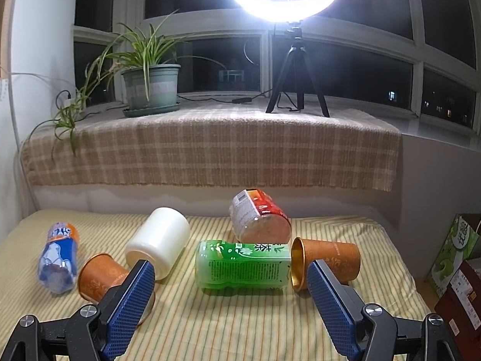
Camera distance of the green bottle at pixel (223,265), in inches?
10.6 in.
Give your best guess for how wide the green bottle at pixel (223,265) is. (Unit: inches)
2.1 in.
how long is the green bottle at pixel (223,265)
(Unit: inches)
4.4 in.
